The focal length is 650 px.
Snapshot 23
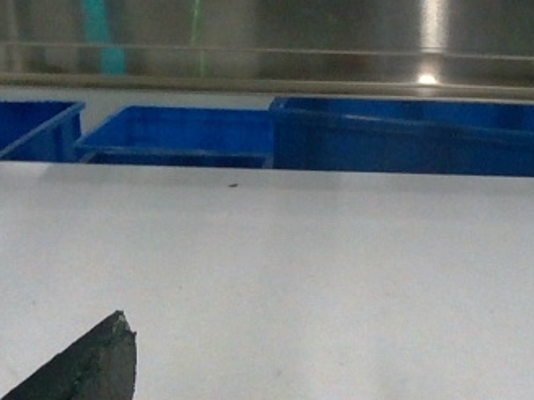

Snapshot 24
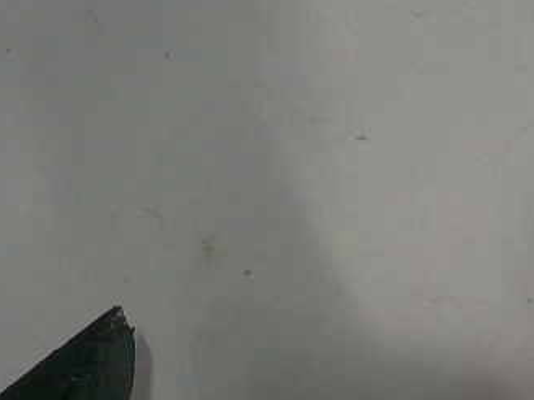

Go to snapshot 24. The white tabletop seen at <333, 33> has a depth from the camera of 12.4 centimetres.
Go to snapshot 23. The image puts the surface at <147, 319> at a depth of 39.1 centimetres.
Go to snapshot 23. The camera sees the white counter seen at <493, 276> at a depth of 40.6 centimetres.
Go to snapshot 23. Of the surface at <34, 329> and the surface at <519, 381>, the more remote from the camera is the surface at <34, 329>.
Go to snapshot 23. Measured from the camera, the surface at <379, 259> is 42.6 centimetres away.
